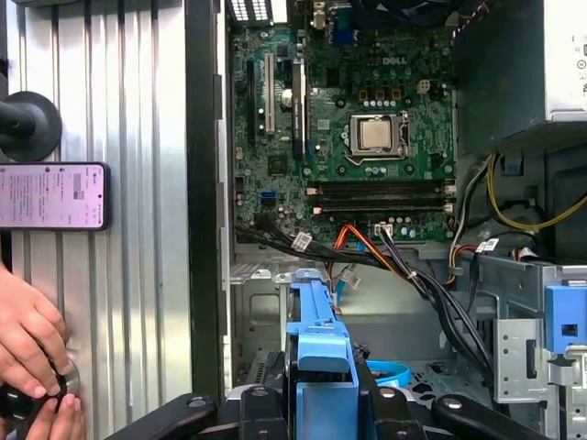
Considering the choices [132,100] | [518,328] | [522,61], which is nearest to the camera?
[518,328]

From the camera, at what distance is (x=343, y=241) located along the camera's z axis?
1.195 feet

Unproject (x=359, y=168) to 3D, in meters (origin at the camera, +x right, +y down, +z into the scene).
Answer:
(0.073, -0.062, 0.403)

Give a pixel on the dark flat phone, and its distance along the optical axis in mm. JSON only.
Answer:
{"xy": [54, 196], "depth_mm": 415}

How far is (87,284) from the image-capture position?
0.427 m

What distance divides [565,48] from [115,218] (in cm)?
45.7

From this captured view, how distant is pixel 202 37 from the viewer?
250 millimetres

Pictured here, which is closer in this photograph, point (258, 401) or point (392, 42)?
point (258, 401)

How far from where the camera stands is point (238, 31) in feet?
1.330

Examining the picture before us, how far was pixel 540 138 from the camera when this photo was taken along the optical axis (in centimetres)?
32.0

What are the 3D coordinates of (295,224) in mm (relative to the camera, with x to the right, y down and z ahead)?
(2, 0, 402)

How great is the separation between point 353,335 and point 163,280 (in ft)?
0.759

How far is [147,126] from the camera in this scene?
0.424 meters

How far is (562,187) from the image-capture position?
38.2 centimetres

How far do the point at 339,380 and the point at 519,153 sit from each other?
381 millimetres

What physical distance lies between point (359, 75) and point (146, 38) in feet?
0.832

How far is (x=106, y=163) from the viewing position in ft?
1.394

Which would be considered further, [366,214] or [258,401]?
[366,214]
